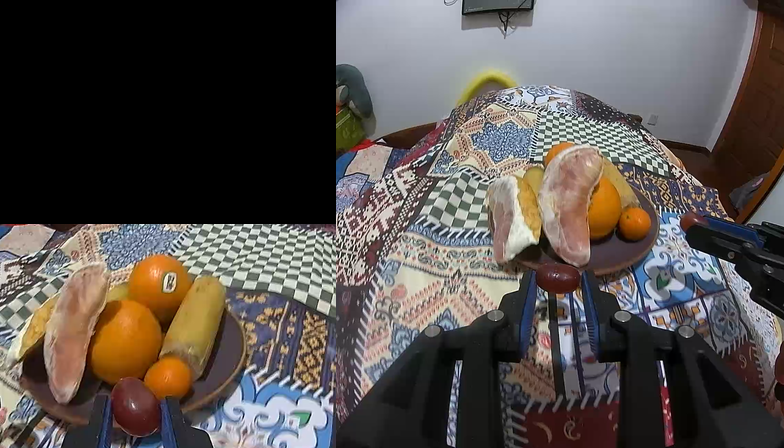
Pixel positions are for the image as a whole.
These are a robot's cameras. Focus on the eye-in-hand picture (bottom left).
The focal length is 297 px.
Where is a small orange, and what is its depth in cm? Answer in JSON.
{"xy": [169, 377], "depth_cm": 19.0}
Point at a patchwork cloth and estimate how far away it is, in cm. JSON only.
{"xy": [309, 352], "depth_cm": 22.2}
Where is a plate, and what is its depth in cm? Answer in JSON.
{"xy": [230, 348], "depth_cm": 22.7}
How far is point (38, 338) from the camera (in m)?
0.221
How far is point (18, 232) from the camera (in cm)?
96.4
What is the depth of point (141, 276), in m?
0.270
